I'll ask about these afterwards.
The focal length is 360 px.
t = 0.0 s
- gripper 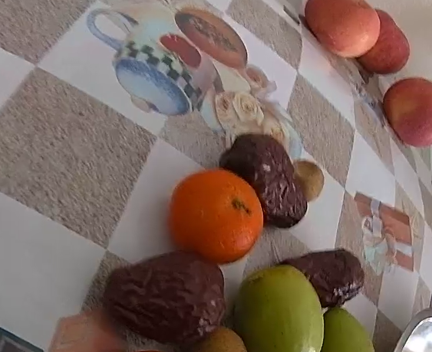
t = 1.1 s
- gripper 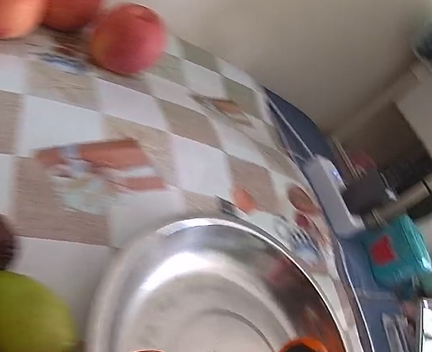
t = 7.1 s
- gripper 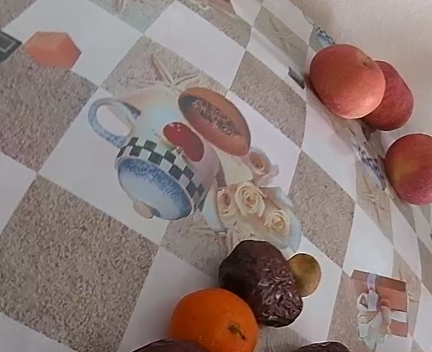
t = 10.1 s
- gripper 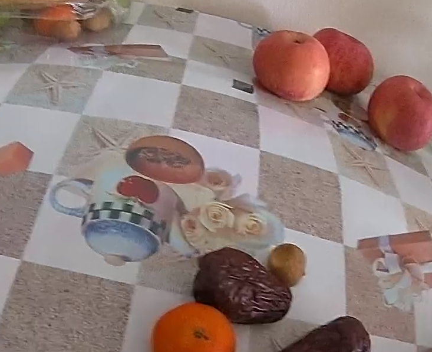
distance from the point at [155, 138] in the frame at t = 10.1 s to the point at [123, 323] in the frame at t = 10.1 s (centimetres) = 13
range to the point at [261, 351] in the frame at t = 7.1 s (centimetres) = 18
